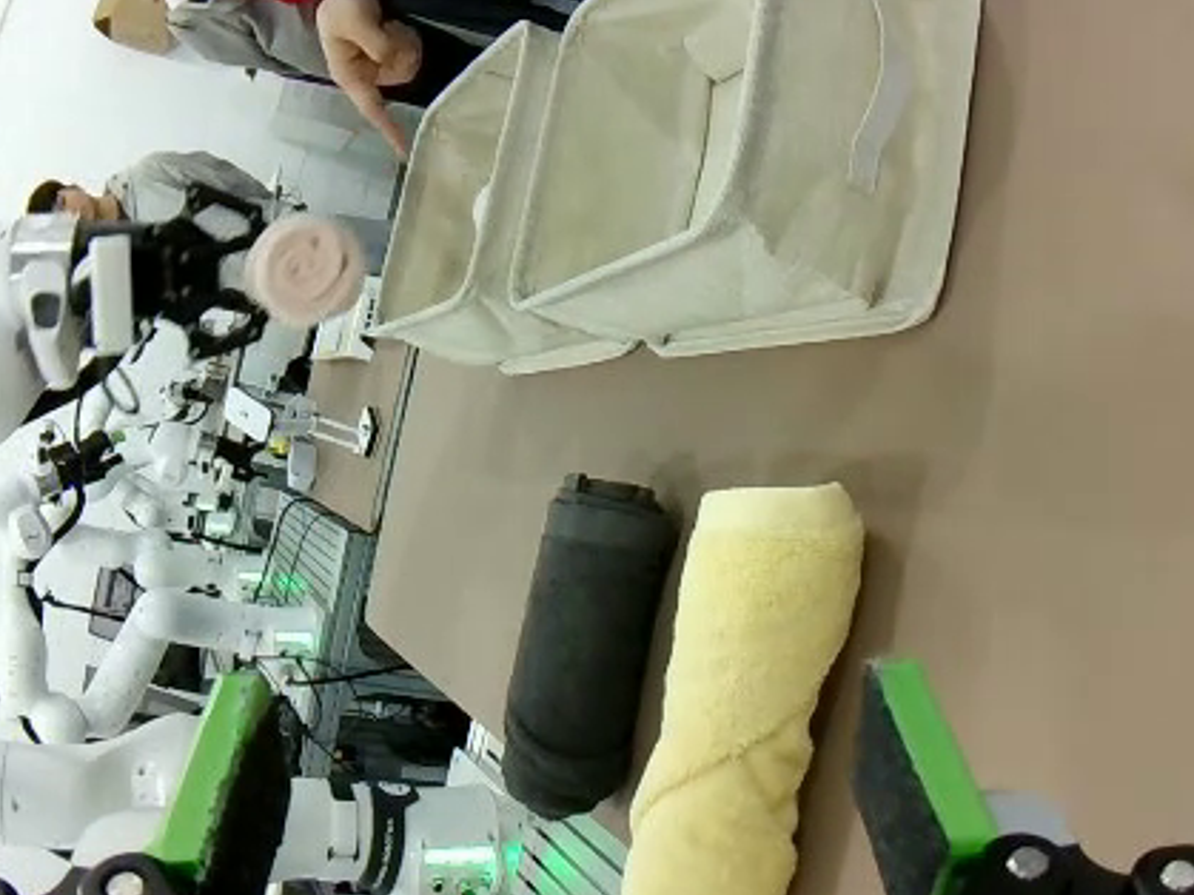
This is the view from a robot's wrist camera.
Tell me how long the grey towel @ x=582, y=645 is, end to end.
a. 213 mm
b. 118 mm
a
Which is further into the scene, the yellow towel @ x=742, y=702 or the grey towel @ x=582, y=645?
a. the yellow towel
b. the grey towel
b
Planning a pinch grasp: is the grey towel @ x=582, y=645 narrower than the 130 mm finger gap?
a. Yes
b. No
a
